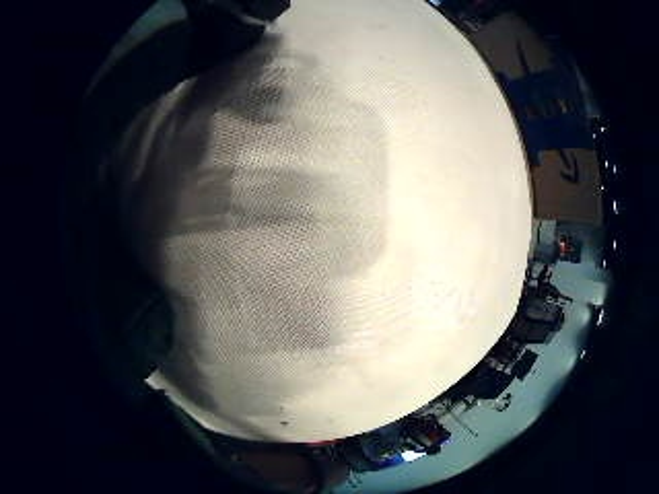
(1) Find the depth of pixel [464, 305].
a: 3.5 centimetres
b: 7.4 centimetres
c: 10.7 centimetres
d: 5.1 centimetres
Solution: d
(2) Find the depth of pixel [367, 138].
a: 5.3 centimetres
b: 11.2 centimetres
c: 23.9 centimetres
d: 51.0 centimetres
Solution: a
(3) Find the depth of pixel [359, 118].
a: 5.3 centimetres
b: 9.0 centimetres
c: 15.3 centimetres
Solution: a
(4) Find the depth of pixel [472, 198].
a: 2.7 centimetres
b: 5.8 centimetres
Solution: b
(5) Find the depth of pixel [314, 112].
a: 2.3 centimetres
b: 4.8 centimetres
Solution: b
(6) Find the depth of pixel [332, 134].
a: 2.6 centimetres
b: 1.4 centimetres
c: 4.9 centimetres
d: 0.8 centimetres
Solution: c
